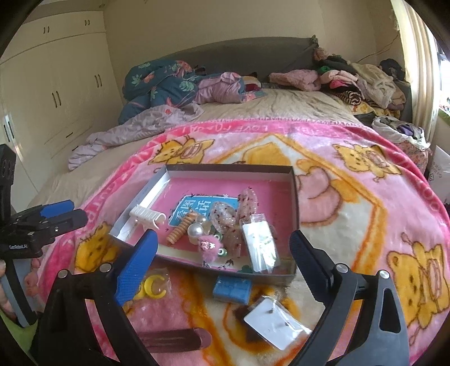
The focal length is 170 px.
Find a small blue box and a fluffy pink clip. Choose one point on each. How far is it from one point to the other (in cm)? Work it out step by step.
Small blue box: pixel (228, 288), depth ≈ 17.6 cm
Fluffy pink clip: pixel (210, 245), depth ≈ 21.7 cm
Difference in the image plane ≈ 4.8 cm
Depth difference = 21.7 - 17.6 = 4.1 cm
Distance = sqrt(difference in the image plane^2 + depth difference^2) = sqrt(4.8^2 + 4.1^2) = 6.3 cm
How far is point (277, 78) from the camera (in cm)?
136.2
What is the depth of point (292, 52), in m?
1.323
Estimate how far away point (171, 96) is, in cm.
108.6
